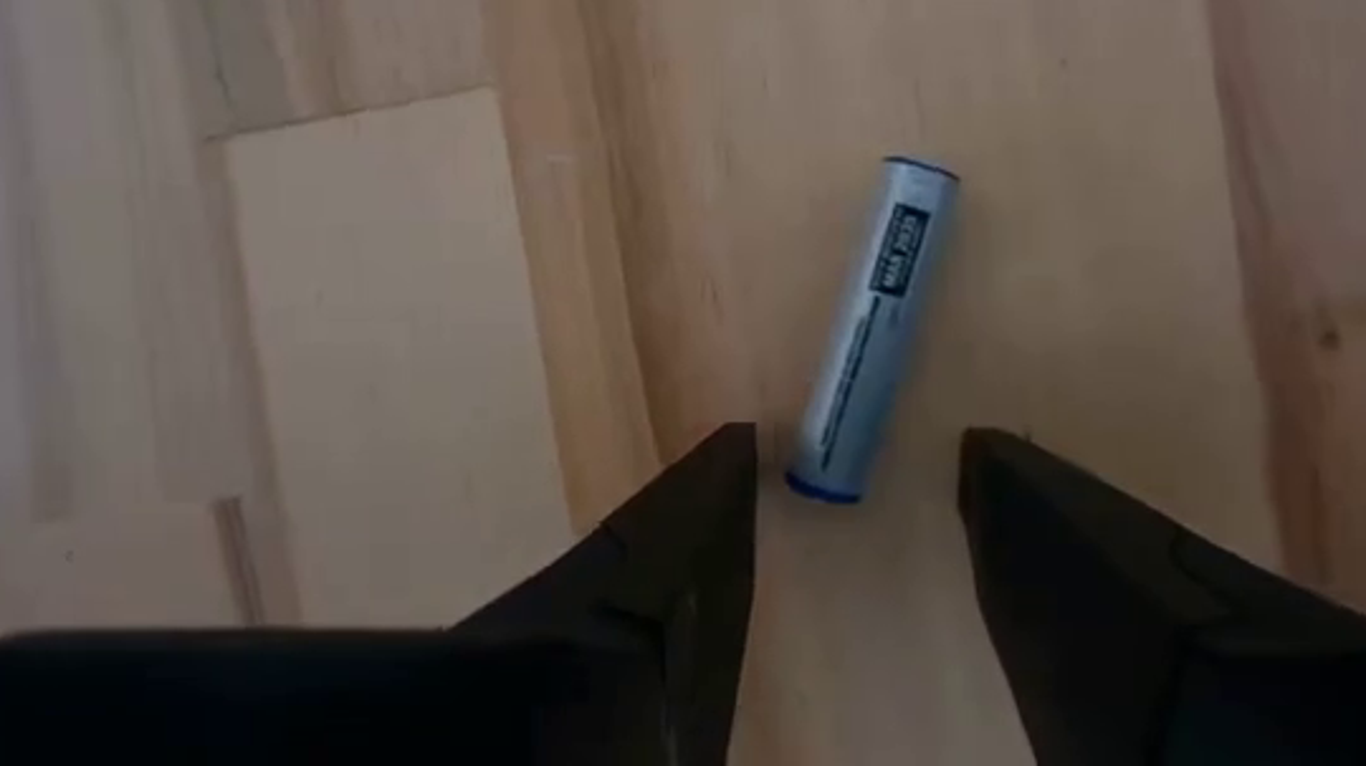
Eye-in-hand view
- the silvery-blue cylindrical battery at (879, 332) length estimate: 4.2 cm.
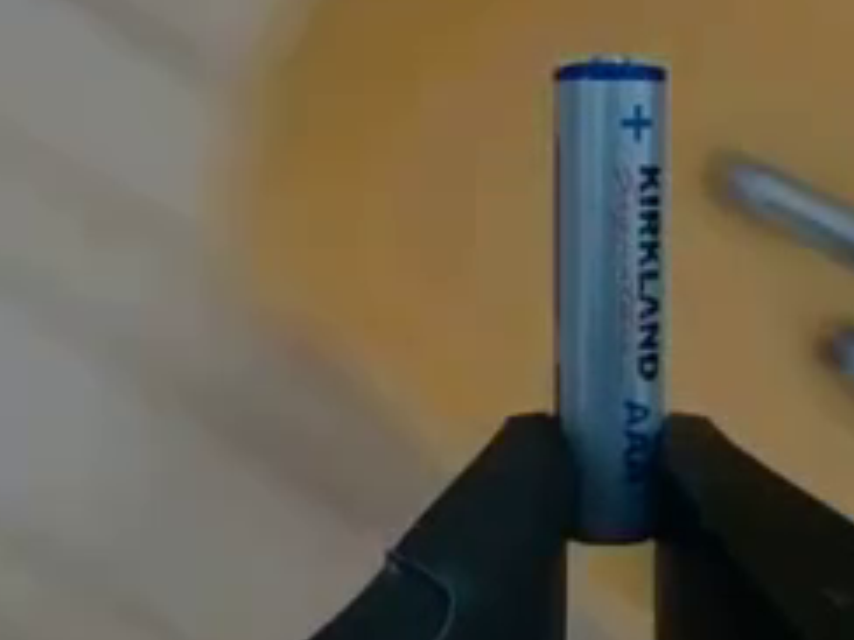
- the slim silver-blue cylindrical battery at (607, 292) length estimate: 4.1 cm.
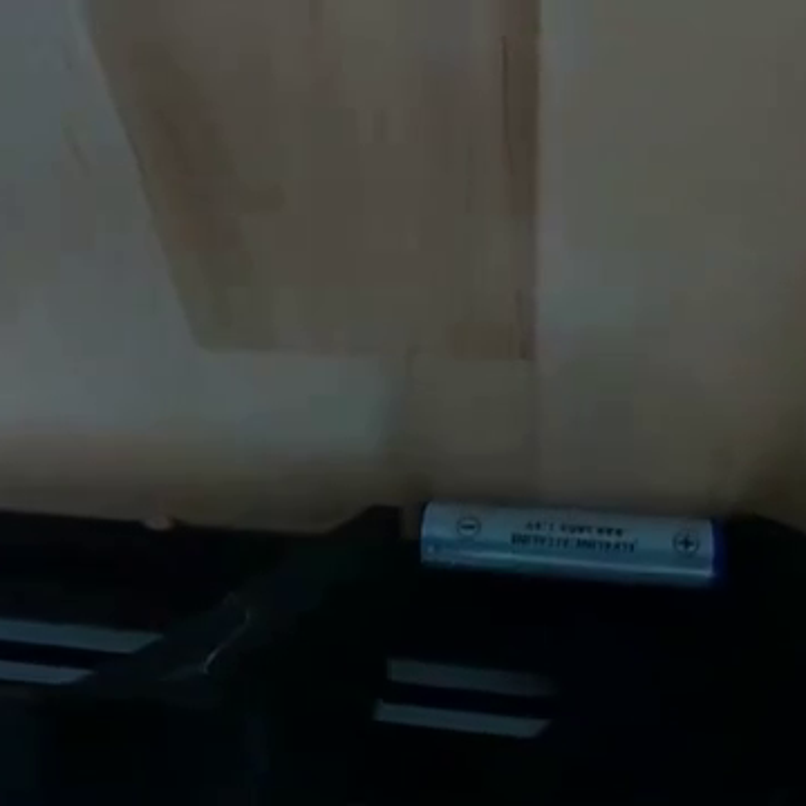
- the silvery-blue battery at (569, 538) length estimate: 3.9 cm.
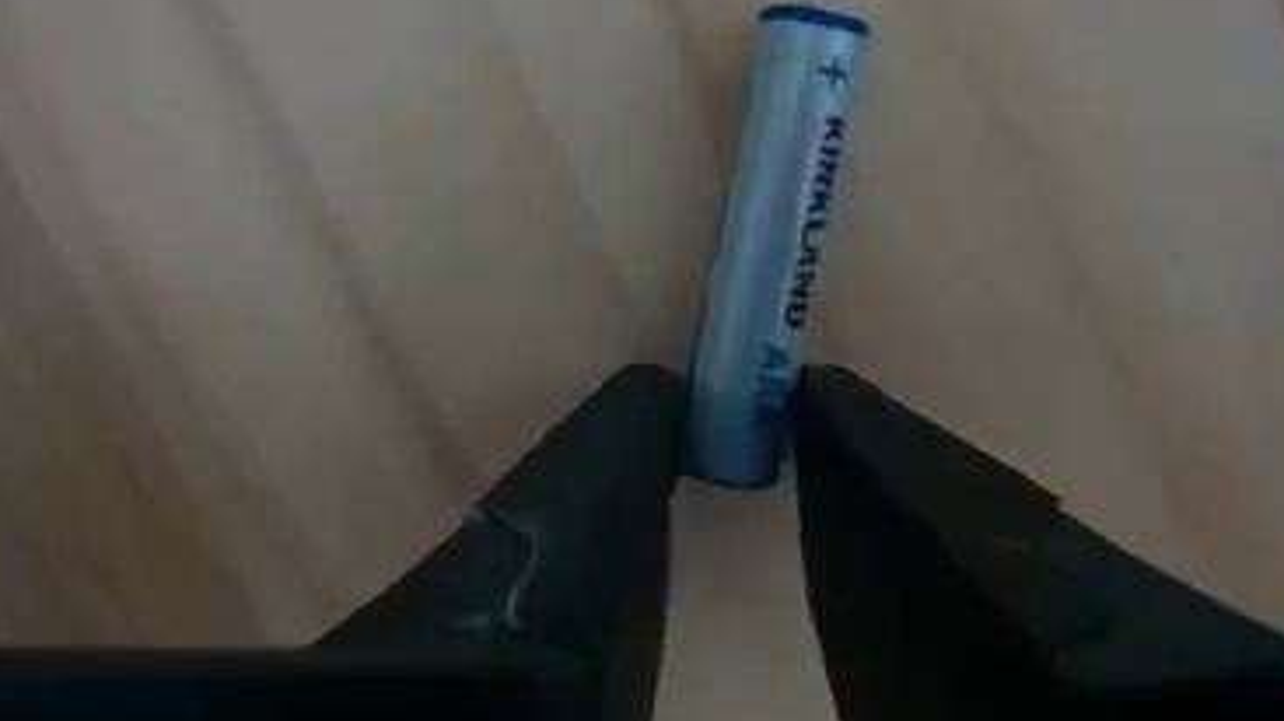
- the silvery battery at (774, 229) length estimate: 4.2 cm.
